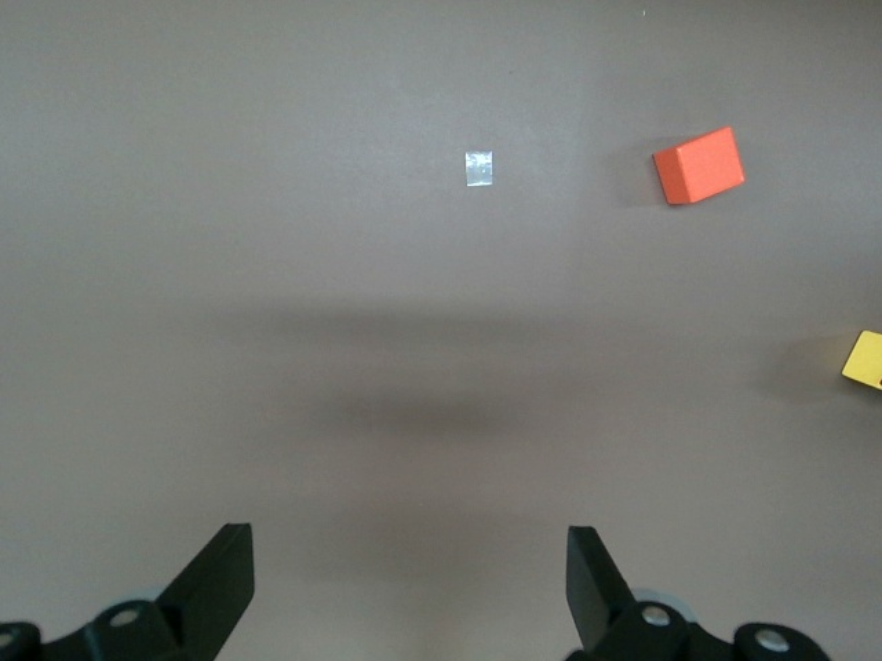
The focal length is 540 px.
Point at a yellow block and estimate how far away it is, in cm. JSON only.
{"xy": [862, 368], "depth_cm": 52.6}
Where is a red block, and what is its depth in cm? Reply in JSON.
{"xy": [699, 168], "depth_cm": 45.0}
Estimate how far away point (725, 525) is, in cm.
57.9
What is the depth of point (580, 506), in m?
0.567
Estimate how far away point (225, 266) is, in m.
0.498
